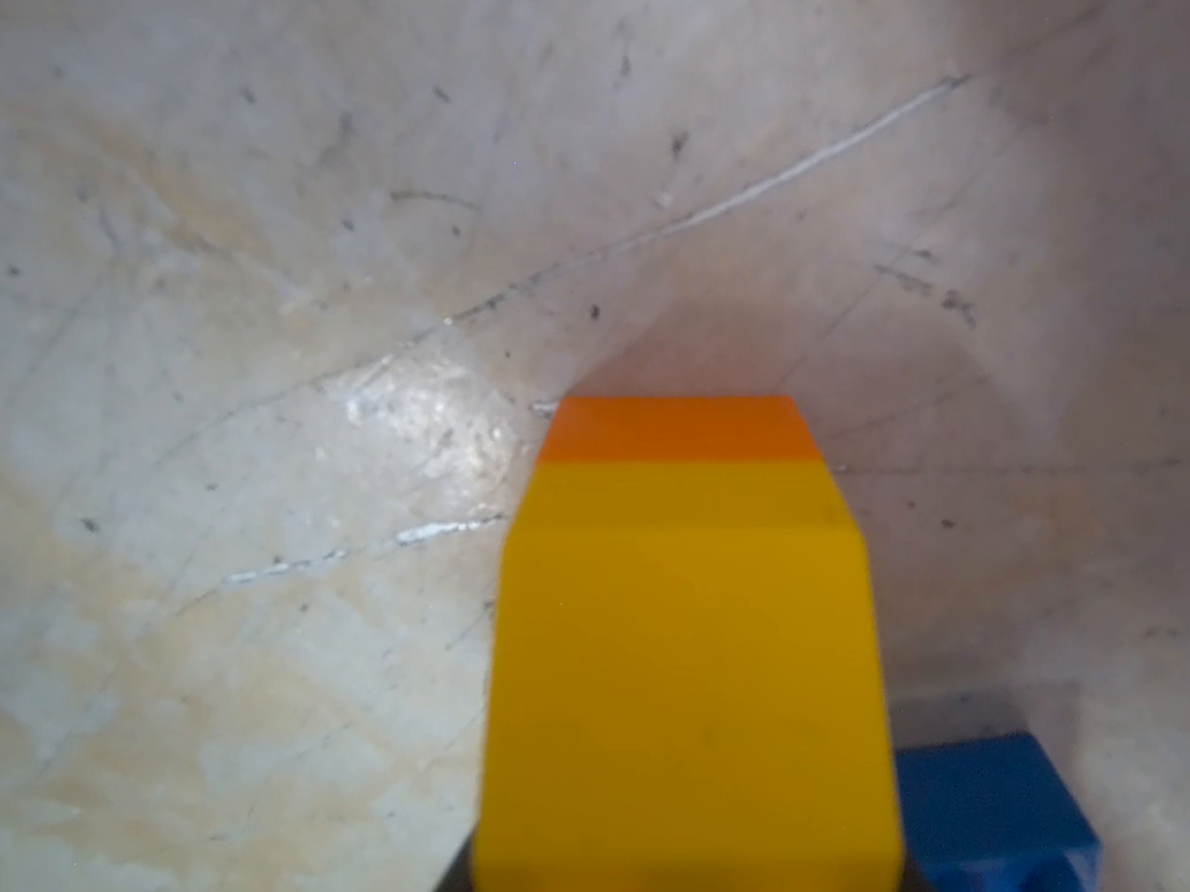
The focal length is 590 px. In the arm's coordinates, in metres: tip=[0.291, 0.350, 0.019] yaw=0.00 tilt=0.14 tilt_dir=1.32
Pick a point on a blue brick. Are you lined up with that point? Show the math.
Blue brick: pixel (1004, 845)
Going straight down, the gripper lands at: (672, 720)
Gap right in the picture ≈ 0.050 m
Gap up in the picture ≈ -0.008 m
Picture right, in the arm's axes = (cos(yaw), sin(yaw)) = (cos(0.00), sin(0.00)) = (1.000, 0.000)
Picture up, in the arm's axes = (-sin(yaw), cos(yaw)) = (0.000, 1.000)
Move = gap right × picture right + gap up × picture up = 0.050 × (1.000, 0.000) + (-0.008) × (0.000, 1.000) = (0.050, -0.008) m
New position = tip + move = (0.291, 0.350) + (0.050, -0.008) = (0.341, 0.342) m
Distance to move = √(0.050² + (-0.008)²) = 0.051 m
Lined up (within 0.02 m)? 0.051 ≥ 0.02, so no
